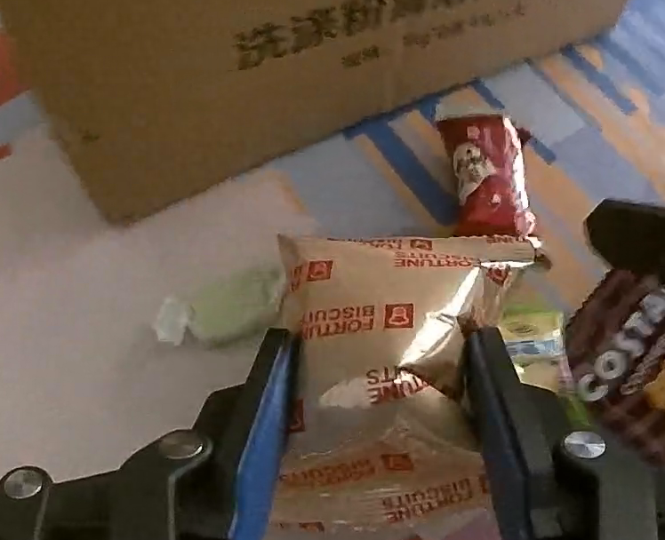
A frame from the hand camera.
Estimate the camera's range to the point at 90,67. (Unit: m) 0.110 m, roughly.
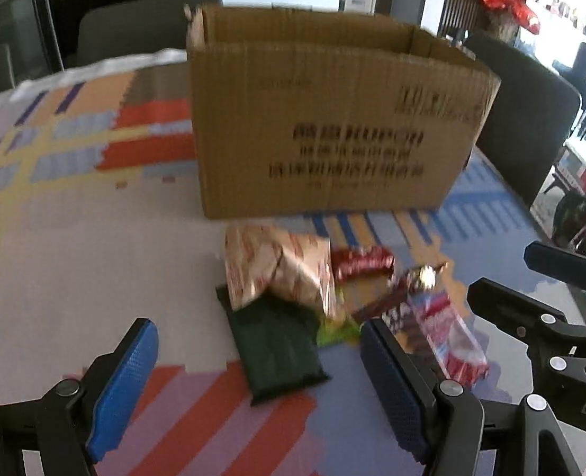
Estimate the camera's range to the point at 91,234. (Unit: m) 0.251 m, roughly.
